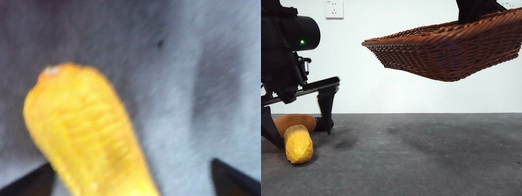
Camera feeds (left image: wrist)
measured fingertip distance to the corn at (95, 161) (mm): 29
